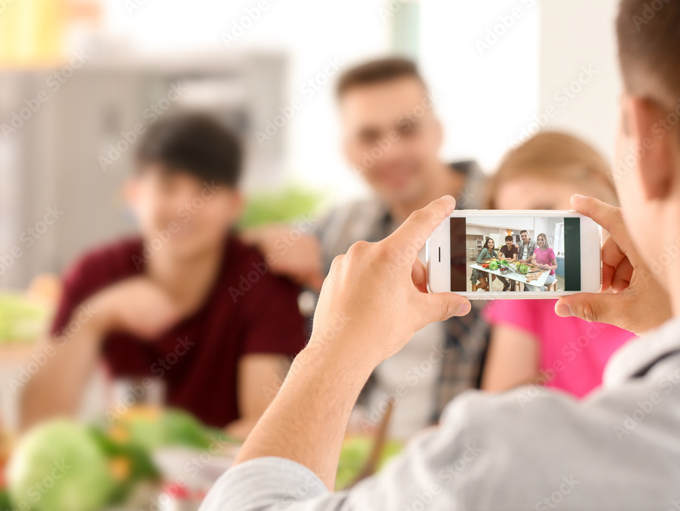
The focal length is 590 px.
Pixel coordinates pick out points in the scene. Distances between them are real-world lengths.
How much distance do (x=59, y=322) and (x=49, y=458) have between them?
1.44 ft

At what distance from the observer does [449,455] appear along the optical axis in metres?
0.24

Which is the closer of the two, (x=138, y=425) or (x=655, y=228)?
(x=655, y=228)

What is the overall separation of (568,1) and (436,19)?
45 centimetres

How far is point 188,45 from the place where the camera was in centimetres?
157

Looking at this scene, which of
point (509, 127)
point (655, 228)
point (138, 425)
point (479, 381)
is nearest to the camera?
point (655, 228)

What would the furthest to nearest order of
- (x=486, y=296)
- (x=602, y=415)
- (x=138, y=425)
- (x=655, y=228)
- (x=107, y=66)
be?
(x=107, y=66) → (x=138, y=425) → (x=486, y=296) → (x=655, y=228) → (x=602, y=415)

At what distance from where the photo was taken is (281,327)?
40.6 inches

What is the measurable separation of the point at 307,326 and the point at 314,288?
72 millimetres

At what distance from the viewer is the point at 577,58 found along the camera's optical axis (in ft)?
3.70

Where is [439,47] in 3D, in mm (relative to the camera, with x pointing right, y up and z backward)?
(251, 525, -1493)

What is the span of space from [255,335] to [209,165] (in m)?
0.34

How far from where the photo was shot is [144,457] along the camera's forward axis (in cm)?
75

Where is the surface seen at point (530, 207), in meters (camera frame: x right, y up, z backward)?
(0.28, 0.07, -0.87)

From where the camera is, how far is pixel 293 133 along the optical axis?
1.78m

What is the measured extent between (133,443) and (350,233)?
60cm

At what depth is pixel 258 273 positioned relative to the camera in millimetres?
1058

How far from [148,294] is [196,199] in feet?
0.70

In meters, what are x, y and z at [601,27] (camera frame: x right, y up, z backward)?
(0.50, 0.43, -1.12)

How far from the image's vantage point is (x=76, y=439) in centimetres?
72

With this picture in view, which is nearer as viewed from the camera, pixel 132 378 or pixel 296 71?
pixel 132 378

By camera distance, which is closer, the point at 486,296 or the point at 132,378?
the point at 486,296

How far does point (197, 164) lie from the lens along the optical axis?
1.12 meters
